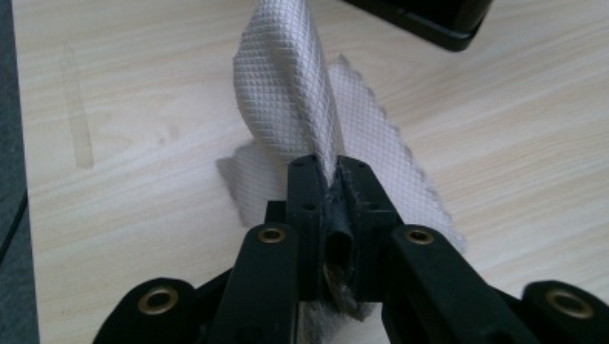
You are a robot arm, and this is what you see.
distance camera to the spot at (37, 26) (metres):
0.21
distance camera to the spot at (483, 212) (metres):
0.19
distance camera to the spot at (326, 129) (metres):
0.11
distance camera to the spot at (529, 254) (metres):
0.18
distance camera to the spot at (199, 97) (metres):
0.20
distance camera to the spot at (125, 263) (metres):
0.17
